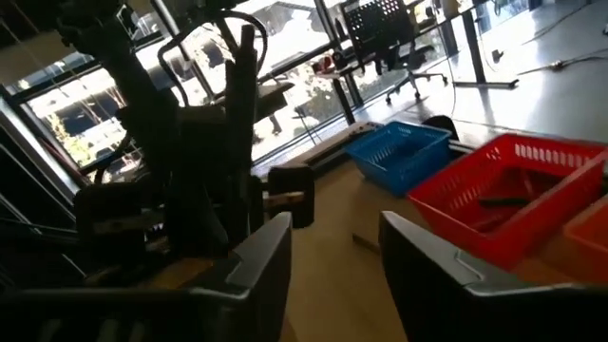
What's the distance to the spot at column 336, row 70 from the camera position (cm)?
around 219 cm
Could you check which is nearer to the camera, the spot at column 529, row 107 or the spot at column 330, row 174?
the spot at column 330, row 174
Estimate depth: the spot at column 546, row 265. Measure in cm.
around 26 cm
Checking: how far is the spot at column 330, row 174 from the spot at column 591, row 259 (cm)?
around 42 cm
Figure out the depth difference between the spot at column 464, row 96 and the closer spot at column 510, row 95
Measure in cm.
around 38 cm
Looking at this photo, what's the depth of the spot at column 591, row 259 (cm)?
around 21 cm
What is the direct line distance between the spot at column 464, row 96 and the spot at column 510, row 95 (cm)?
around 43 cm
